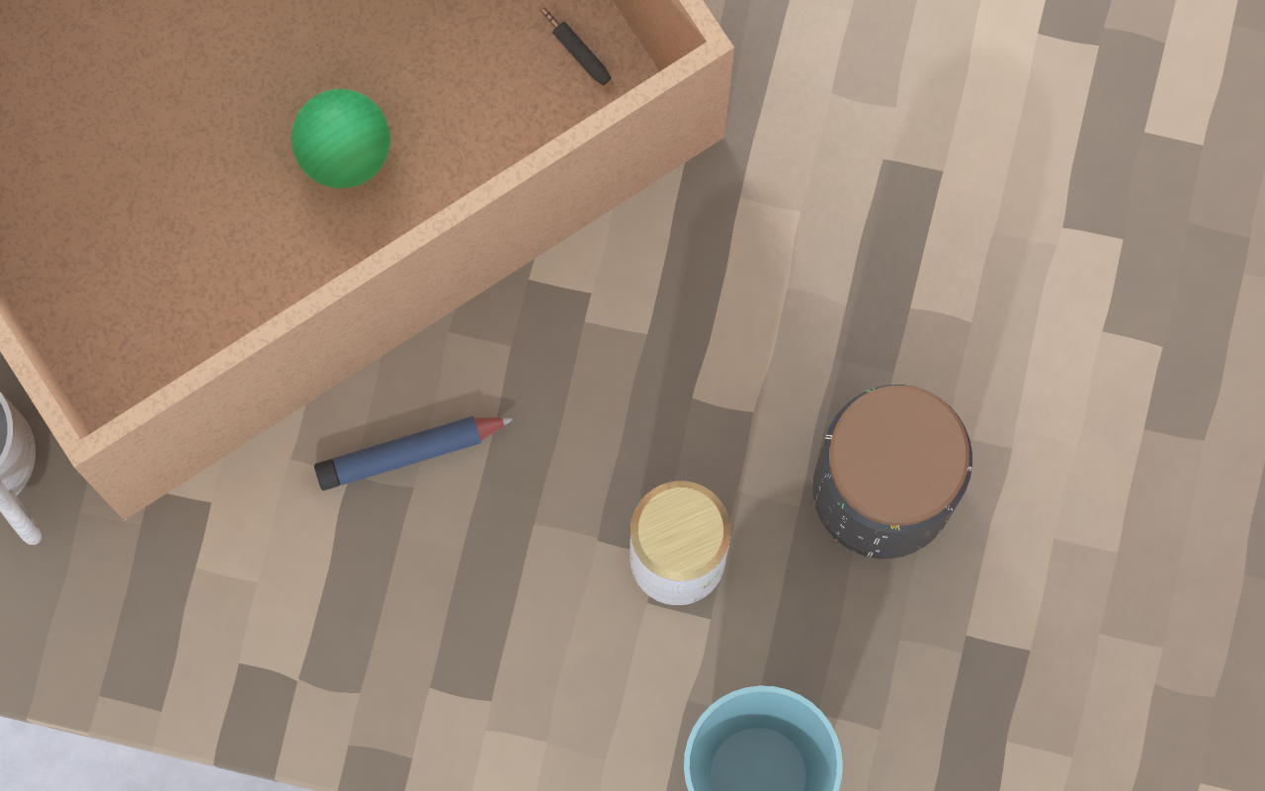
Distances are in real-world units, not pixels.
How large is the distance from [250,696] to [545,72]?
0.39 metres

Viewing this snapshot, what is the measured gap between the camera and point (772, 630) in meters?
2.39

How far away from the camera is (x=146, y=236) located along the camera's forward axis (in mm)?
2418

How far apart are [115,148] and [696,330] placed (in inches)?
13.52

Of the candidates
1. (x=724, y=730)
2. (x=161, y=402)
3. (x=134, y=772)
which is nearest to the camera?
(x=161, y=402)

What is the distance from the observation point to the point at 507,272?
240.8cm

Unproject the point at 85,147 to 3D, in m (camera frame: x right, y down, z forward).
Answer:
(-0.309, -0.140, 2.425)

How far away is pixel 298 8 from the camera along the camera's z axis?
2.44m

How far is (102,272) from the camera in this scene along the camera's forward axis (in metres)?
2.41

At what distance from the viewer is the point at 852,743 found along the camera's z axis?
93.64 inches

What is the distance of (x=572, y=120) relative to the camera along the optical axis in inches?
95.60

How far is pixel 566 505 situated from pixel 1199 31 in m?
0.45

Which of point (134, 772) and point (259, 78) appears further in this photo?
point (134, 772)

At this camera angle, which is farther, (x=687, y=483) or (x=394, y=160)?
(x=394, y=160)

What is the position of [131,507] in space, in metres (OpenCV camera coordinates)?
(-0.276, 0.062, 2.375)

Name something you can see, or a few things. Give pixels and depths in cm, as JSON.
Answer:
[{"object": "marker", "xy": [406, 451], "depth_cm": 238.7}, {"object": "can", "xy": [679, 542], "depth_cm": 226.0}]

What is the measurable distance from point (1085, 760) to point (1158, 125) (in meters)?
0.36

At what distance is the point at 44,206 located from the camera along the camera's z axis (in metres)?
2.42
